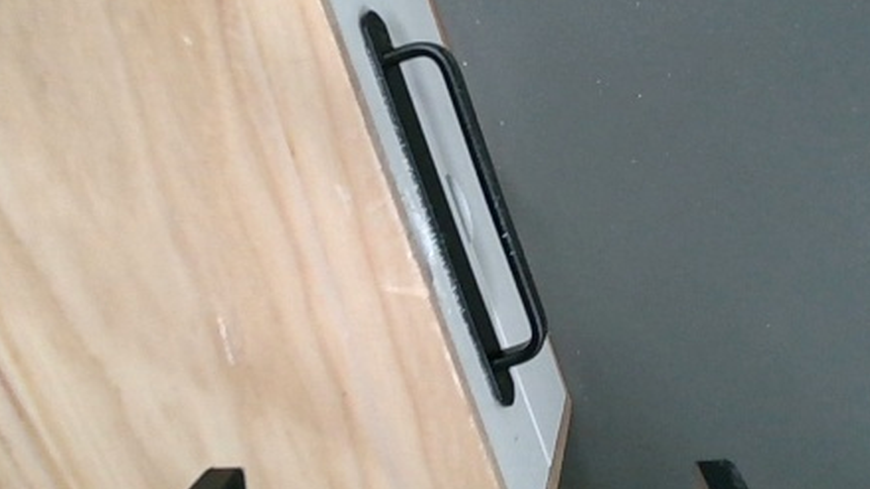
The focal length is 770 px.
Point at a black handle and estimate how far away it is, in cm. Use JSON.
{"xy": [390, 58], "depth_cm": 35.7}
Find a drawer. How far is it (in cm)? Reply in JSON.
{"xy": [167, 256], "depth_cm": 34.4}
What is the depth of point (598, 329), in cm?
54.6
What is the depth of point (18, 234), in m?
0.352
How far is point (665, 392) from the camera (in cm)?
55.0
